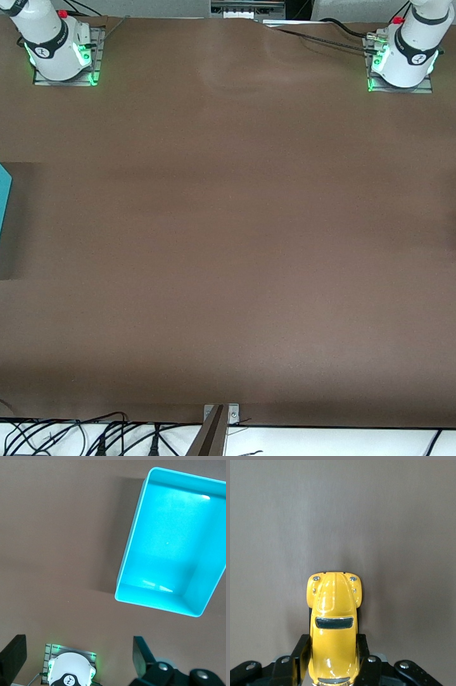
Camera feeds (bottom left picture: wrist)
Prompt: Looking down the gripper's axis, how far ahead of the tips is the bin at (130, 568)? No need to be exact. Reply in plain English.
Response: The gripper's remaining advance to be level with the bin at (130, 568) is 40 cm.

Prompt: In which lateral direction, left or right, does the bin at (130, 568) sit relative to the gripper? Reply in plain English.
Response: To reach the bin at (130, 568), the hand has to go right.

